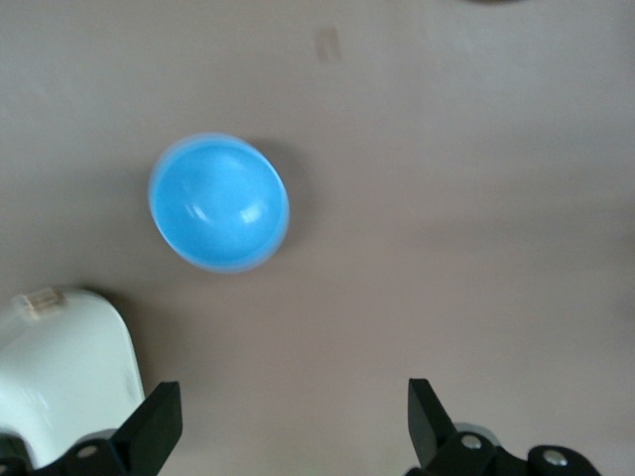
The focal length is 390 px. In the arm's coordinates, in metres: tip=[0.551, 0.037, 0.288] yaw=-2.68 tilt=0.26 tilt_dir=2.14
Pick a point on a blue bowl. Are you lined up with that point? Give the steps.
Blue bowl: pixel (219, 202)
Spot straight below the gripper: (303, 209)
Error right in the picture ≈ -0.091 m
Error up in the picture ≈ 0.014 m
Picture right, in the arm's axes = (cos(yaw), sin(yaw)) = (cos(-2.68), sin(-2.68)) = (-0.895, -0.445)
Picture up, in the arm's axes = (-sin(yaw), cos(yaw)) = (0.445, -0.895)
Move = error right × picture right + error up × picture up = -0.091 × (-0.895, -0.445) + 0.014 × (0.445, -0.895) = (0.088, 0.028) m
Goal = tip + move = (0.551, 0.037) + (0.088, 0.028) = (0.639, 0.065) m
Distance to move = √(0.088² + 0.028²) = 0.092 m
Lined up (within 0.02 m)? 0.092 ≥ 0.02, so no
